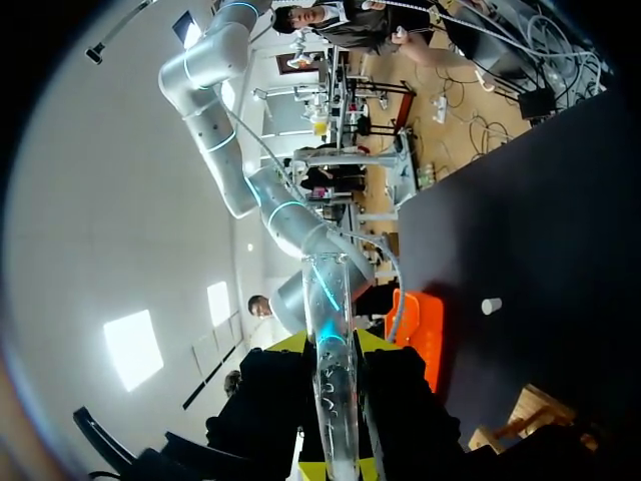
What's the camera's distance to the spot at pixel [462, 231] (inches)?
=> about 12.7 inches
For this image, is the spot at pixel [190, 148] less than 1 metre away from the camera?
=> no
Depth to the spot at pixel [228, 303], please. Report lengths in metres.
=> about 3.239 metres
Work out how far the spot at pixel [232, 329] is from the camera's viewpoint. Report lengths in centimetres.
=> about 322.1 centimetres
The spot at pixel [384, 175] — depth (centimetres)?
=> about 305.1 centimetres
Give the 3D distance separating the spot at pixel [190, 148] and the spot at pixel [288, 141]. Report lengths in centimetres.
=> about 375.9 centimetres
